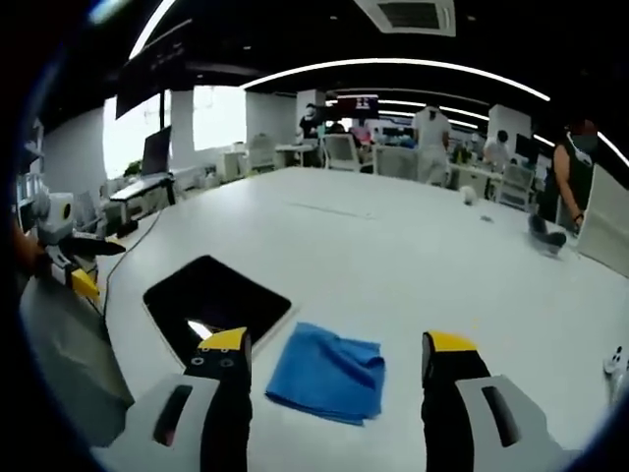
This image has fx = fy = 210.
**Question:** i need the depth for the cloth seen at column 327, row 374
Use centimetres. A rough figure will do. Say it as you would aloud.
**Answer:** Sixteen centimetres

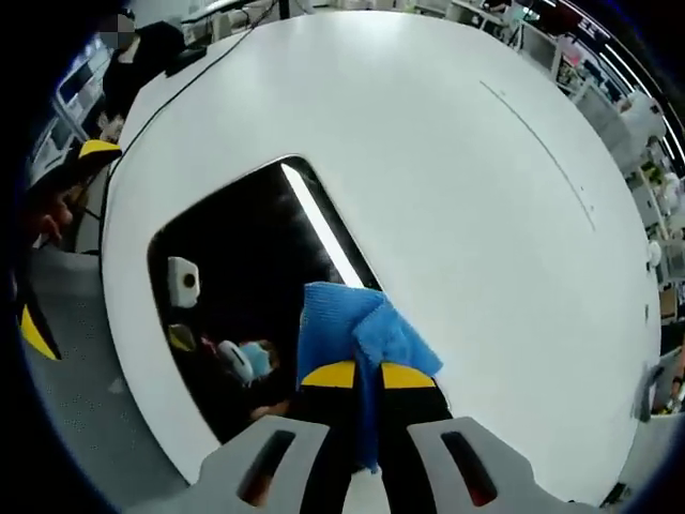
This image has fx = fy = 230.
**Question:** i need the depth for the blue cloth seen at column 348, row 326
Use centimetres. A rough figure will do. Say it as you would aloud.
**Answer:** Twelve centimetres

